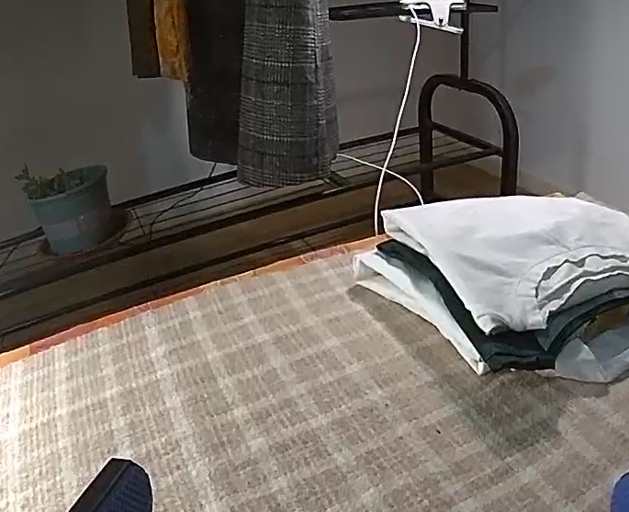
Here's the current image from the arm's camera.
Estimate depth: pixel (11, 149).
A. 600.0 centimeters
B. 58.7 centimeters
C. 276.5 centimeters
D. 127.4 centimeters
D. 127.4 centimeters
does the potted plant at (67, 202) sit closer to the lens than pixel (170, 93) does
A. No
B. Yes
B. Yes
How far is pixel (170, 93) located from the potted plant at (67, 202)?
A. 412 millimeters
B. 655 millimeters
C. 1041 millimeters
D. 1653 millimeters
B. 655 millimeters
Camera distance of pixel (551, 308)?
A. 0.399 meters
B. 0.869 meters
A. 0.399 meters
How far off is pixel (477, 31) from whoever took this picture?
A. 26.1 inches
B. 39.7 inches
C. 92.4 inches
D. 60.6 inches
D. 60.6 inches
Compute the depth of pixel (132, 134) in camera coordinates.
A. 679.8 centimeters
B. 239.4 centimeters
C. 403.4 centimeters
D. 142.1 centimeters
D. 142.1 centimeters
